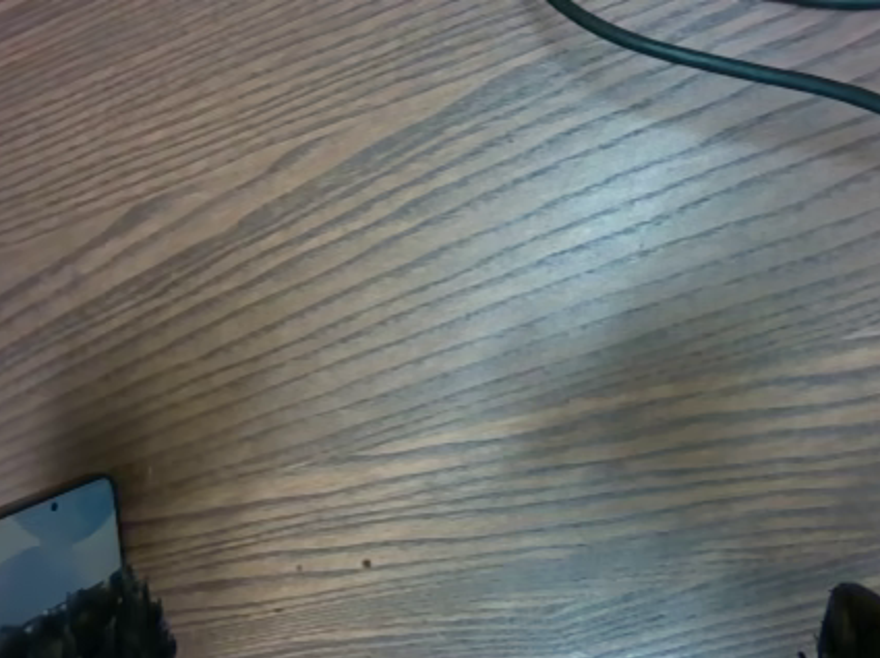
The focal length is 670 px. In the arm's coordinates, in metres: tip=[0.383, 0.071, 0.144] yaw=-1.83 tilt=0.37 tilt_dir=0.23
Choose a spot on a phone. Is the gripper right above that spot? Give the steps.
Phone: at (36, 549)
Where the gripper would land: (575, 425)
Offset right in the image ≈ -0.179 m
Offset up in the image ≈ -0.041 m
Image right, in the arm's axes = (cos(yaw), sin(yaw)) = (cos(-1.83), sin(-1.83)) = (-0.256, -0.967)
Image up, in the arm's axes = (-sin(yaw), cos(yaw)) = (0.967, -0.256)
Move = offset right × image right + offset up × image up = -0.179 × (-0.256, -0.967) + (-0.041) × (0.967, -0.256) = (0.006, 0.184) m
New position = tip + move = (0.383, 0.071) + (0.006, 0.184) = (0.389, 0.255) m
Length of the move = √(0.006² + 0.184²) = 0.184 m
Lined up (within 0.02 m)? 0.184 ≥ 0.02, so no
